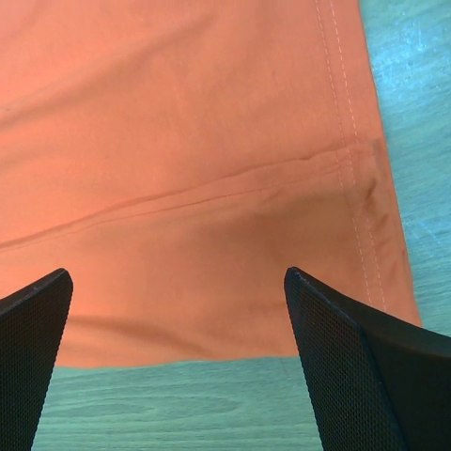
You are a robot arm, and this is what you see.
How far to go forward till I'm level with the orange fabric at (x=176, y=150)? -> Approximately 3.4 inches.
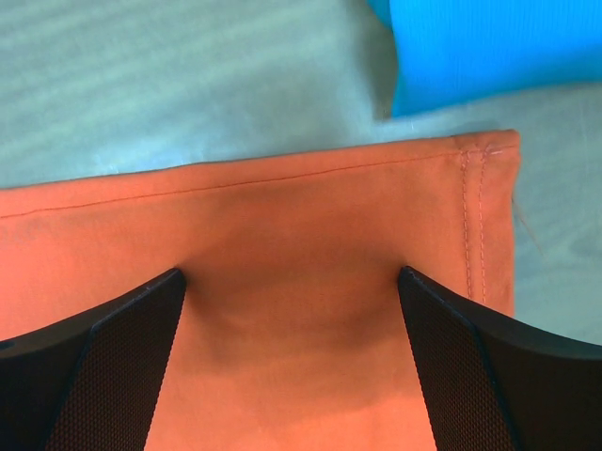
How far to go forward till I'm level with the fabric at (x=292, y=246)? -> Approximately 0.5 inches.
